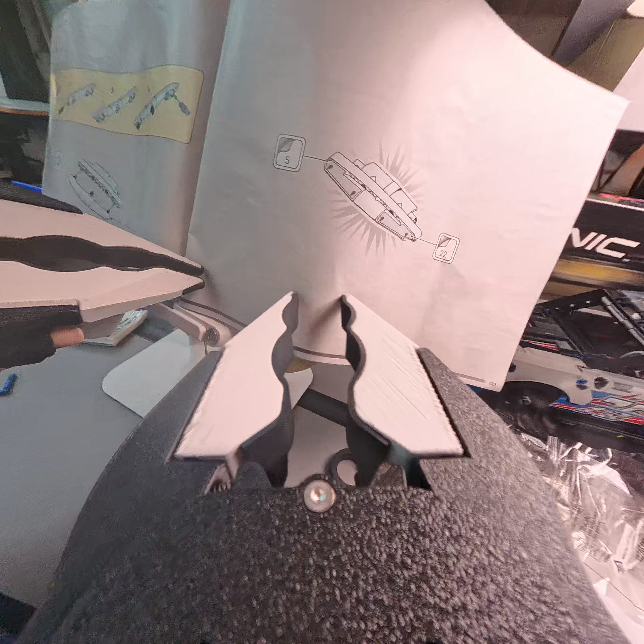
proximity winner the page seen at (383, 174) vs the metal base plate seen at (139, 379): page
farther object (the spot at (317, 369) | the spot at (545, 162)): spot at (317, 369)
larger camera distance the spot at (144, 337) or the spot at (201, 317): spot at (144, 337)
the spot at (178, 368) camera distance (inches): 14.1
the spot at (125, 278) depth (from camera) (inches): 5.6
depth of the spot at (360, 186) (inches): 5.7
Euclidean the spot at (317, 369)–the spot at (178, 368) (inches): 7.3
